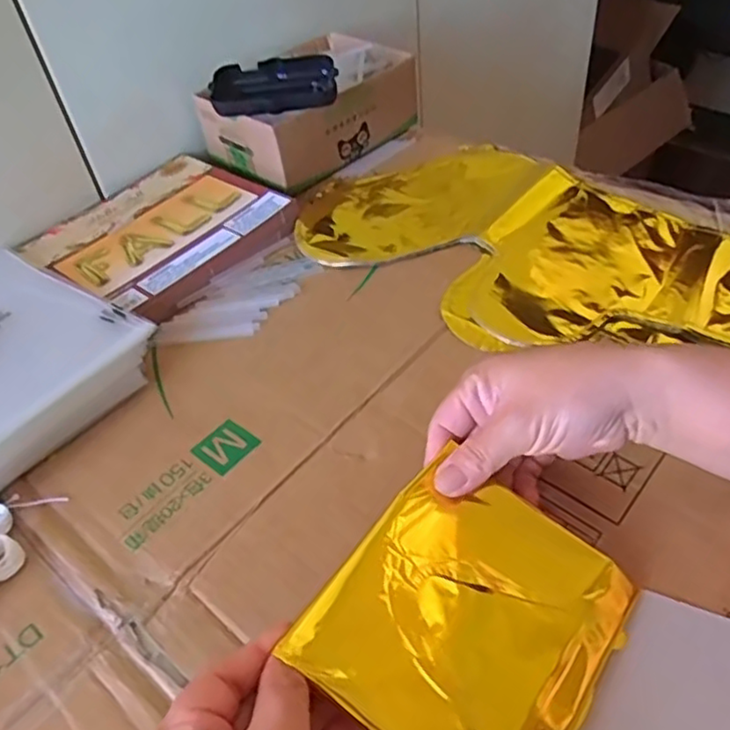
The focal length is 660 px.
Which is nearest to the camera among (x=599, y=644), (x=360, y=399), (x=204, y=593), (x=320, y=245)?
(x=599, y=644)

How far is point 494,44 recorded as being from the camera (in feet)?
4.088

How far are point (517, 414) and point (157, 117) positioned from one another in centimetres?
53.6

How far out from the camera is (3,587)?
36.9 centimetres

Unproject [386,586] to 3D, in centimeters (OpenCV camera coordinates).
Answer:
(1.0, 10.2, 30.6)

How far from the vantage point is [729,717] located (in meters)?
0.295

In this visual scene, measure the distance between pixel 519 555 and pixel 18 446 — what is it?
317 millimetres

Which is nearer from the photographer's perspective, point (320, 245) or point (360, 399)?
point (360, 399)

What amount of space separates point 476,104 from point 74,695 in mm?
1273

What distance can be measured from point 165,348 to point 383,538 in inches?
9.69

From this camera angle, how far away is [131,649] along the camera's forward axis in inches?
13.25

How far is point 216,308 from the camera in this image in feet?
1.693

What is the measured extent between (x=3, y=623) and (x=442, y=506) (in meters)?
0.243

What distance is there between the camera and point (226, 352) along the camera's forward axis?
481 mm

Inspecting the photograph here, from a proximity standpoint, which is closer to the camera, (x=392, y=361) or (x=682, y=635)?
(x=682, y=635)

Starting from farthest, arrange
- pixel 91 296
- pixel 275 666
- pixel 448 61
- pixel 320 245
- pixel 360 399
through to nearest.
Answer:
pixel 448 61 > pixel 320 245 > pixel 91 296 > pixel 360 399 > pixel 275 666

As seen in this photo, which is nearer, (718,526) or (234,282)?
(718,526)

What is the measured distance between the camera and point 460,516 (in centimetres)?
33.4

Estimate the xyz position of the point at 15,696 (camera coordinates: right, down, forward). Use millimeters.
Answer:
(-172, 163, 326)

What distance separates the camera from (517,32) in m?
1.223

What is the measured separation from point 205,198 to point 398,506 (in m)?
0.392

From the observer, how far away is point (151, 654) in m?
0.334

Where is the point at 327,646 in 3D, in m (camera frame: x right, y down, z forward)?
(-0.016, 0.120, 0.282)
